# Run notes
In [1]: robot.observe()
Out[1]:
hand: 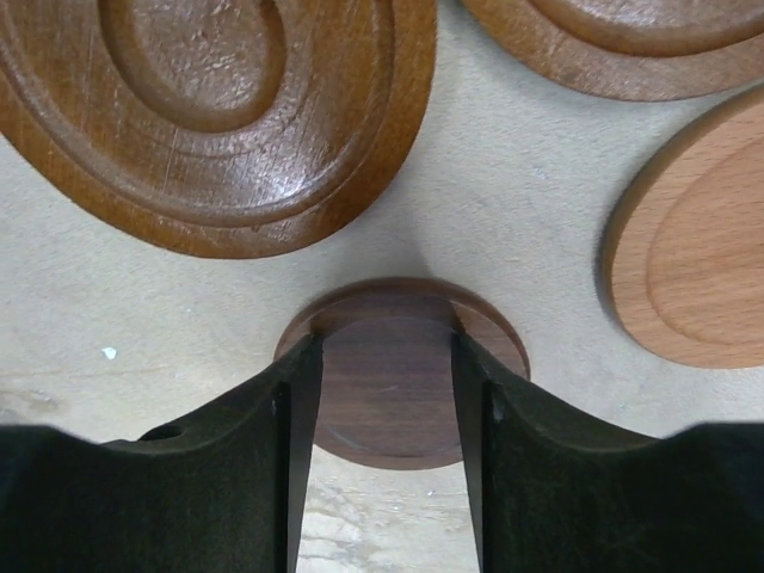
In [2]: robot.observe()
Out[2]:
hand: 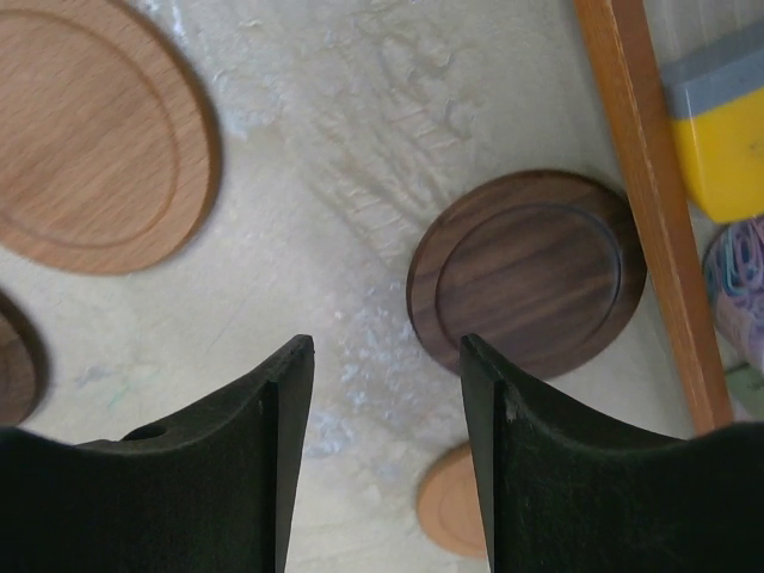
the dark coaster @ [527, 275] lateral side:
right
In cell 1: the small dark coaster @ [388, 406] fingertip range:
3 cm
